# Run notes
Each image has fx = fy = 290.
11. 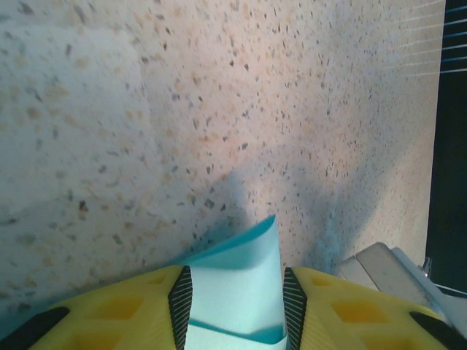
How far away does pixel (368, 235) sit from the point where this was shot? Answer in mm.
Approximately 255 mm.
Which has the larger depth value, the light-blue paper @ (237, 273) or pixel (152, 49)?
The light-blue paper @ (237, 273).
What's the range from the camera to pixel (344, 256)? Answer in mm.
Approximately 216 mm.
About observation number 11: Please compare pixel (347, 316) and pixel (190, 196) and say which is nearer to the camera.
Pixel (347, 316).
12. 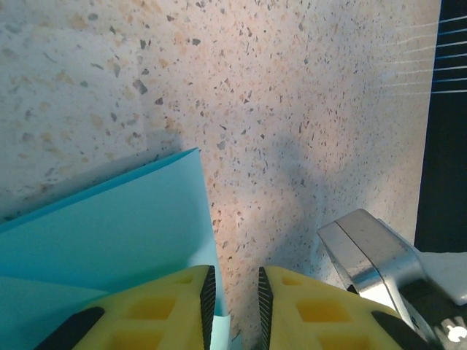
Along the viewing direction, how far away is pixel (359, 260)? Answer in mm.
Approximately 100 mm.
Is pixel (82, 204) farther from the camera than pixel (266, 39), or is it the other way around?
Pixel (266, 39).
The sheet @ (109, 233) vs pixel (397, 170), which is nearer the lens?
The sheet @ (109, 233).
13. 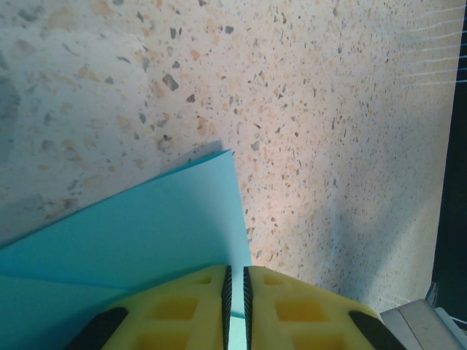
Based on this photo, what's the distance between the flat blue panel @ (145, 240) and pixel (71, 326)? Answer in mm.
Approximately 24 mm.
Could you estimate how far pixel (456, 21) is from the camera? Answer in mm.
Approximately 353 mm.
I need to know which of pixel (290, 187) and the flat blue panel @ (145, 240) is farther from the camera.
Pixel (290, 187).
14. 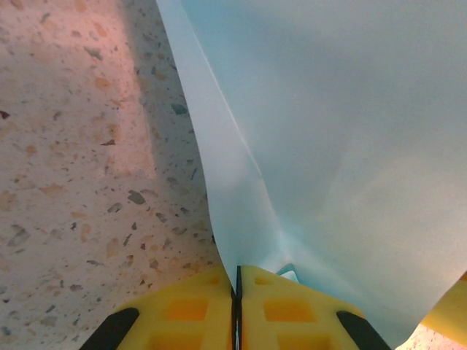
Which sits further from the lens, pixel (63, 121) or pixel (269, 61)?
Pixel (269, 61).
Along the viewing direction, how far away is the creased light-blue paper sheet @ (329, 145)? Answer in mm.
Approximately 105 mm.
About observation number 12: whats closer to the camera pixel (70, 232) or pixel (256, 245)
Pixel (70, 232).
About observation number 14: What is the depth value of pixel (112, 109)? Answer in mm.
Approximately 69 mm.
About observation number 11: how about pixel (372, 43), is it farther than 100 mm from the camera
Yes.
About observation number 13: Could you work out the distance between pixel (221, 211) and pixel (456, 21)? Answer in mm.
Approximately 436 mm.
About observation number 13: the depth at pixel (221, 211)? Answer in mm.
Approximately 92 mm.
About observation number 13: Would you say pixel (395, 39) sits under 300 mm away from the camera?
Yes.
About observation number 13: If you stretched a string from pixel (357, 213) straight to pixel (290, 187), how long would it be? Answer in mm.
Approximately 88 mm.
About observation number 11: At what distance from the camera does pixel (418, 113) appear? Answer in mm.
Approximately 353 mm.
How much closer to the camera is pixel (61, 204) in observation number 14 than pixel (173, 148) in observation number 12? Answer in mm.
31 mm.
